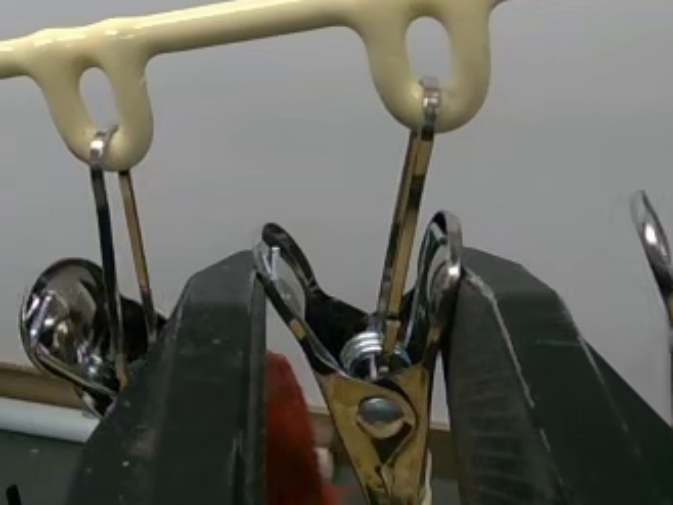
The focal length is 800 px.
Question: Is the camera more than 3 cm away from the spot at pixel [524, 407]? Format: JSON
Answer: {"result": true}

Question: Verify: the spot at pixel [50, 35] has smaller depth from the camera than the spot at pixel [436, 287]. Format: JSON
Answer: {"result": false}

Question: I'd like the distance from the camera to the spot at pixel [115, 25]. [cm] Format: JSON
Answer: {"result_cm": 11.7}

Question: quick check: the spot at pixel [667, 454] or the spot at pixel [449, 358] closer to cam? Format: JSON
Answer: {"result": "spot at pixel [667, 454]"}

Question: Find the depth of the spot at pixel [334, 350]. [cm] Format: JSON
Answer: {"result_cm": 10.8}

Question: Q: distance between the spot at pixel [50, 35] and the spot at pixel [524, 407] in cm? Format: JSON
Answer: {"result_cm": 8.9}

